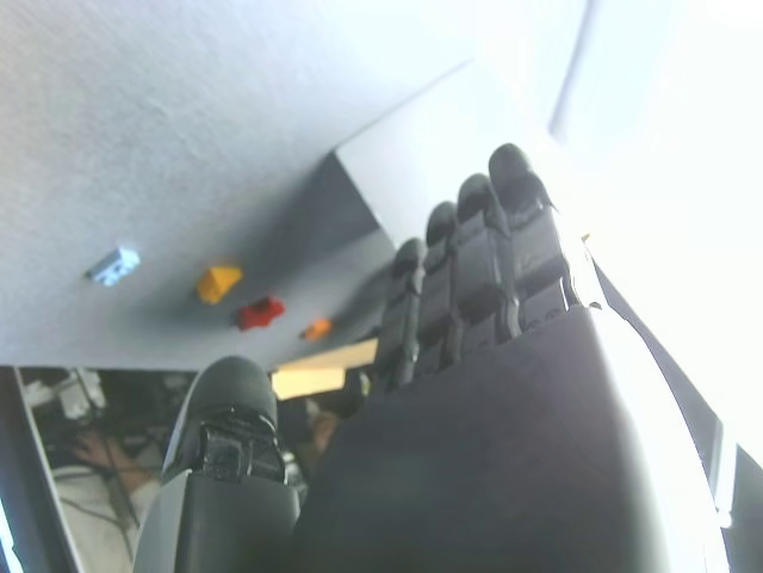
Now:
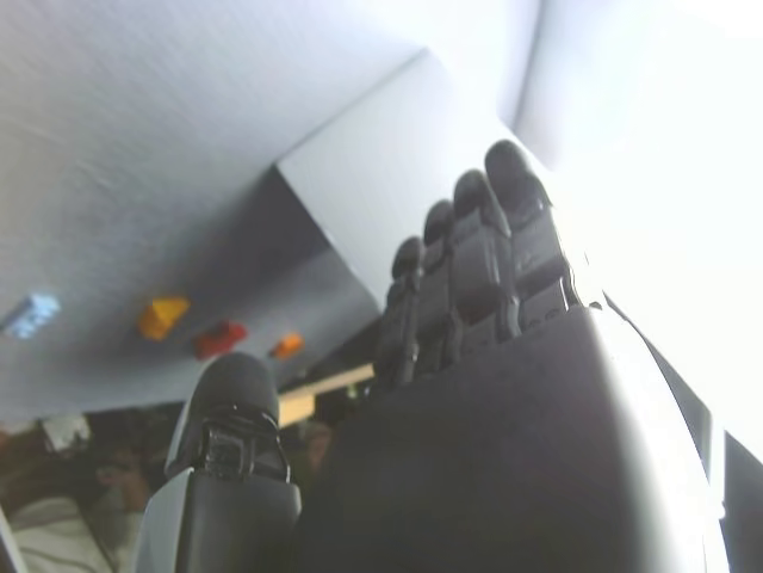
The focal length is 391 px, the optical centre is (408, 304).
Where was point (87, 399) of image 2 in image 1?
[142, 355]
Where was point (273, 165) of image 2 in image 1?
[332, 151]
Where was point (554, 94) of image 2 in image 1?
[592, 103]
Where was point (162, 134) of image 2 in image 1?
[247, 114]
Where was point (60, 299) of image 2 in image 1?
[140, 254]
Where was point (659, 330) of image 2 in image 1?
[682, 338]
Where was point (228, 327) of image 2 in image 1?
[269, 303]
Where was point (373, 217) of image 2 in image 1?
[418, 201]
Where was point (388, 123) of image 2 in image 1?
[437, 118]
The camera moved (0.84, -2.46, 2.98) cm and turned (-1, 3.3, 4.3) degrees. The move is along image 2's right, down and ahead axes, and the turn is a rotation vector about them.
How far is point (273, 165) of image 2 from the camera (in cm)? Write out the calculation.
In image 1: (332, 151)
Lens distortion: small
Without the rotation = (332, 151) rotated by (1, -3.3, -4.3) degrees = (296, 148)
Parallax in x = 296 - 273 = 23 px
Pixels from centre = 296 - 408 = -112 px
Depth = (focal length * move right - pixels from centre * move ahead) / parallax = (391 * 0.84 - (-112) * 2.98) / 23 = (328.44 - (-333.76)) / 23 = 662.2 / 23 = 28.8 cm
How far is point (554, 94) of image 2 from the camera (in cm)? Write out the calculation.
In image 1: (592, 103)
Lens distortion: small
Without the rotation = (592, 103) rotated by (1, -3.3, -4.3) degrees = (551, 87)
Parallax in y = 87 - 94 = -7 px, too small to triangulate
Estimated depth: about 39.9 cm
